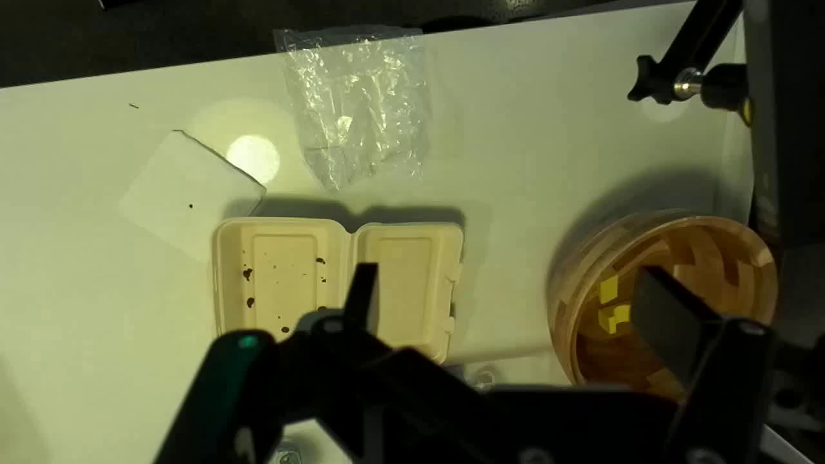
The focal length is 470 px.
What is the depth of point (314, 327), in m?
0.115
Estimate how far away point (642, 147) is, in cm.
66.4
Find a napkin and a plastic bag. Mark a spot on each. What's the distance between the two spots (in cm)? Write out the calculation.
Napkin: at (187, 193), depth ~ 55.9 cm
Plastic bag: at (367, 109), depth ~ 56.5 cm
Difference in the image plane ~ 23.4 cm
Depth difference = 56.5 - 55.9 = 0.6 cm
Total distance = sqrt(difference in the image plane**2 + depth difference**2) = sqrt(23.4**2 + 0.6**2) = 23.4 cm
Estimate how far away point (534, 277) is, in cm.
70.3
